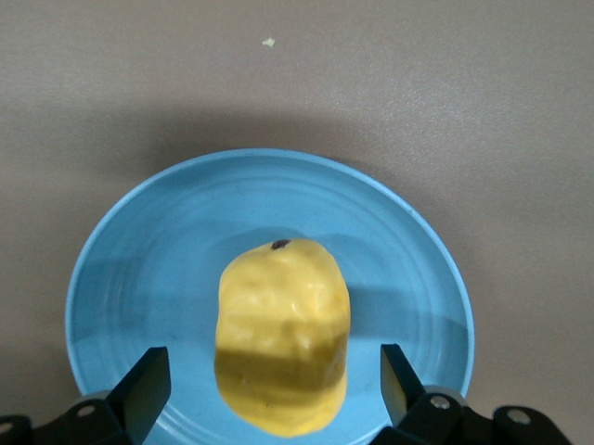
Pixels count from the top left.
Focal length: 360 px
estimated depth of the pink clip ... No pink clip visible.
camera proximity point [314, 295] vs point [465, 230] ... Point [314, 295].
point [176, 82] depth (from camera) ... 16.7 cm.
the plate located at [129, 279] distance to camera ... 18.0 cm.
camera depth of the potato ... 13.6 cm.
